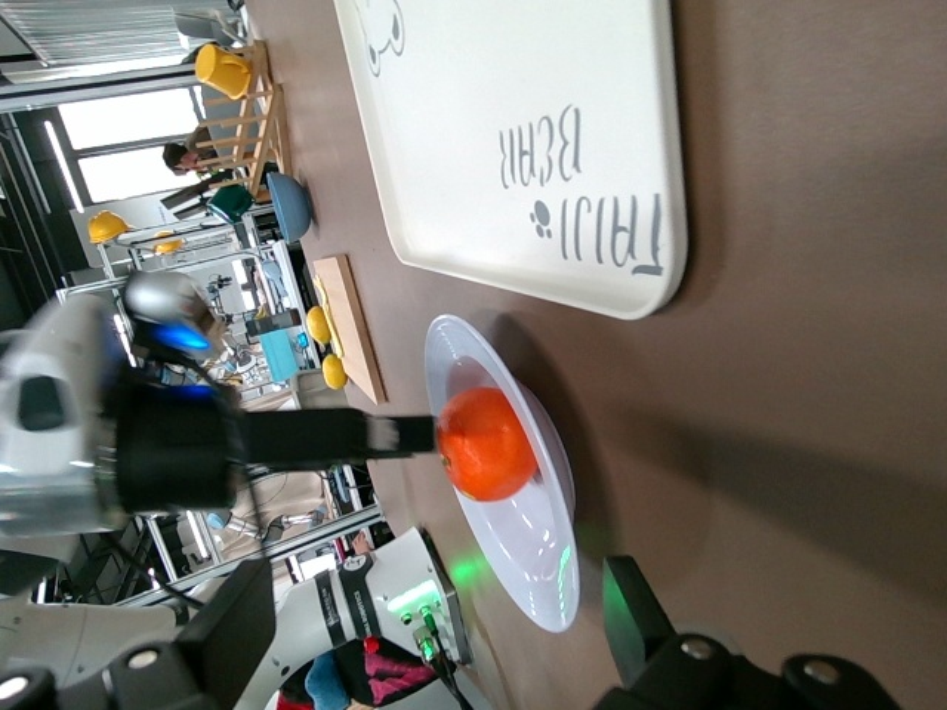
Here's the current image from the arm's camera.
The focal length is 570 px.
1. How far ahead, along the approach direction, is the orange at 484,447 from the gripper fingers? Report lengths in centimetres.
Approx. 18.9cm
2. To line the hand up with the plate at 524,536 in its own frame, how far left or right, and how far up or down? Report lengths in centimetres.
4.8cm to the right / 10.0cm down
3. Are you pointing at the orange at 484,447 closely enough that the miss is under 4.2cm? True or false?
True
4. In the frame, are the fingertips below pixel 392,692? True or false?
False
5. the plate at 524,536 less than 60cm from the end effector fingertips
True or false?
True
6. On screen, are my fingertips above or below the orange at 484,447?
Below
